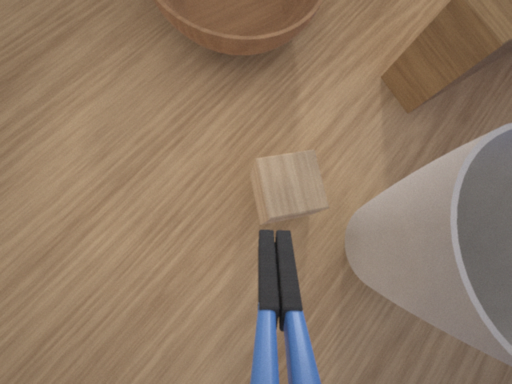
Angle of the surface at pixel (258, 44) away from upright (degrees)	9 deg
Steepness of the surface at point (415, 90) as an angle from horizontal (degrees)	90 deg
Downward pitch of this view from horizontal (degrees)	76 deg
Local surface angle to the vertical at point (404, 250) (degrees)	5 deg
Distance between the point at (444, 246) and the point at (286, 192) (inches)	3.3 inches
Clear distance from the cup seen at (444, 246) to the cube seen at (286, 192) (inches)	0.9 inches
